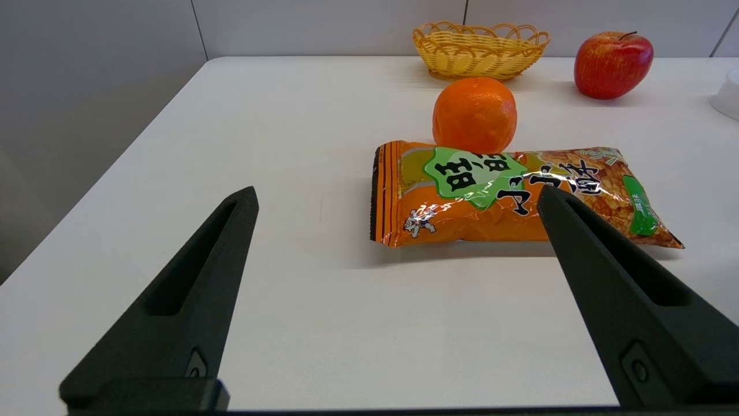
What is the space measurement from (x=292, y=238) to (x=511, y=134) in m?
0.211

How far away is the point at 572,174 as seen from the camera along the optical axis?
264mm

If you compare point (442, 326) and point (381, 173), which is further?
point (381, 173)

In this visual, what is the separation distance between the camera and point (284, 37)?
1.895 feet

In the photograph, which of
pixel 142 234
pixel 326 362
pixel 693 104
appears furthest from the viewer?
pixel 693 104

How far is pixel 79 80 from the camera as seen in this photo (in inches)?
24.03

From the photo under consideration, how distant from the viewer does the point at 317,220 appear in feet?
0.982

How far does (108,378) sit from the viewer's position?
0.061 metres

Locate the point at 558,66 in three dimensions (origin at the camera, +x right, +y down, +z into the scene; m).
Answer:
(0.283, -0.226, 0.571)

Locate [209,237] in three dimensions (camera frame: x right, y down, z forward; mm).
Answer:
(-42, 6, 95)

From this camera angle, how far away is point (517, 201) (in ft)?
0.831

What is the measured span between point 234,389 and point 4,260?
3.930 feet

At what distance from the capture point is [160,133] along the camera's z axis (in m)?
0.407

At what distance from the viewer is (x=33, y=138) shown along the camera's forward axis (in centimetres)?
68.0

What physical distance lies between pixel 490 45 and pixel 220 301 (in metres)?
0.553

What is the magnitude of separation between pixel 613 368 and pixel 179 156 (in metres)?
0.393

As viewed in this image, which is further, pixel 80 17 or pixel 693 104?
pixel 80 17
